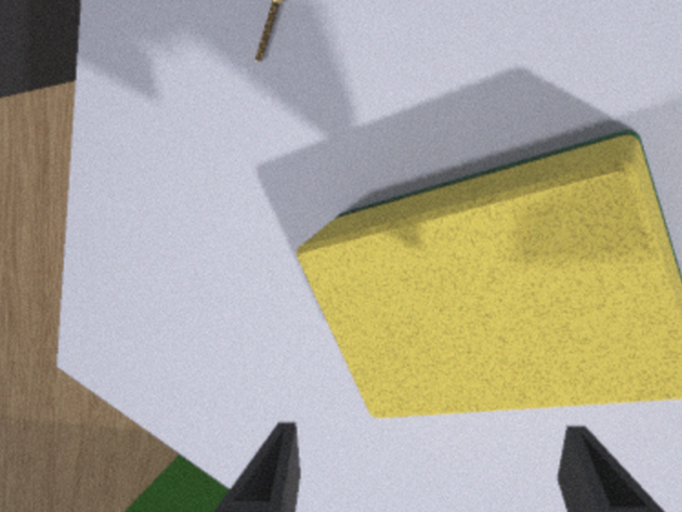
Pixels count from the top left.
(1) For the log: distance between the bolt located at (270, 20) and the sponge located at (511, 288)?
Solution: That's roughly 12.4 centimetres.
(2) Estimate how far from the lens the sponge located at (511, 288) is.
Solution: About 17.5 centimetres.
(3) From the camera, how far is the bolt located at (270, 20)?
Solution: The bolt located at (270, 20) sits about 20.9 centimetres away.
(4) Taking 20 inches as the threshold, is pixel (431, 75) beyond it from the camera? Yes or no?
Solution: No
